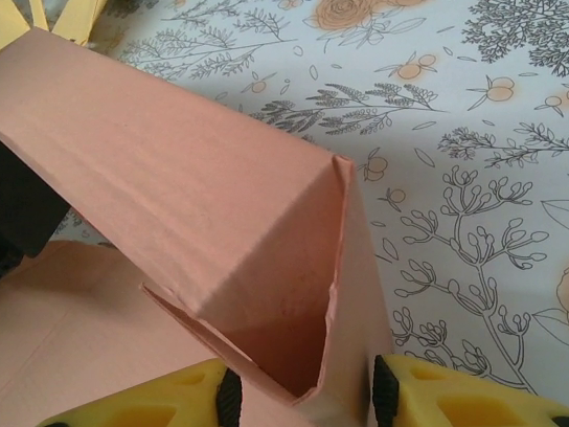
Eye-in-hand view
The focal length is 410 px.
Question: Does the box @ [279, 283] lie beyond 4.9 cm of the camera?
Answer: Yes.

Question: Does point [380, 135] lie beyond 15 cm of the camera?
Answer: Yes.

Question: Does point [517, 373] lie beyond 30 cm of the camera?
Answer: No.

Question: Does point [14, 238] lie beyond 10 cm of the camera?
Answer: Yes.

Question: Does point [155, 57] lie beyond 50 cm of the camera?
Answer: No.

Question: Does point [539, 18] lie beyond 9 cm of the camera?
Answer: Yes.

